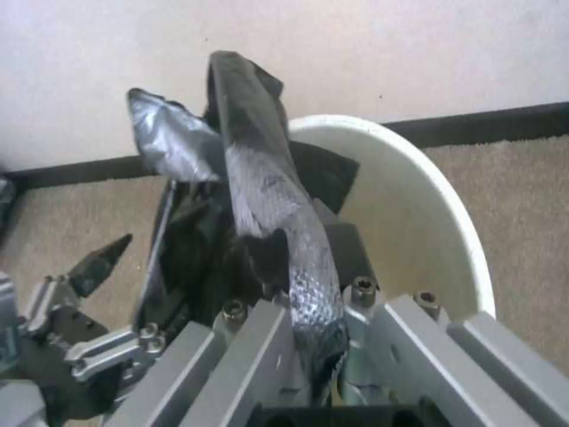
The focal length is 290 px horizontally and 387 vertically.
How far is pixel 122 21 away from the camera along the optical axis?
1.327ft

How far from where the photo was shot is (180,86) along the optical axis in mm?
489

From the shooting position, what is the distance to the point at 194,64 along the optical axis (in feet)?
1.491

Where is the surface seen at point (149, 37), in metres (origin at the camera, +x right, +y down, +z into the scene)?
(-0.199, -0.194, 0.423)

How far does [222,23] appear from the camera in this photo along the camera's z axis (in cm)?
40.2

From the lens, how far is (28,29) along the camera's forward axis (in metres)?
0.417

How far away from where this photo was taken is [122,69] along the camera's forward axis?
0.468 meters

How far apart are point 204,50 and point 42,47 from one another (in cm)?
25.0

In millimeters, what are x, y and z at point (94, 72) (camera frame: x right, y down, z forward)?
(-315, -175, 474)

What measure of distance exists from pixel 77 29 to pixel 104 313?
0.386 m

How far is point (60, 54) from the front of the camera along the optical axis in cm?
44.9

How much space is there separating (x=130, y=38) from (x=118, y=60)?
0.047 m

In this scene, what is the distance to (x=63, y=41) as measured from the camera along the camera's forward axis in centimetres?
43.3

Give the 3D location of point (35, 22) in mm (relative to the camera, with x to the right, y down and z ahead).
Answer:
(-356, -204, 409)

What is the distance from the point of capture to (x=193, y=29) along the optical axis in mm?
410
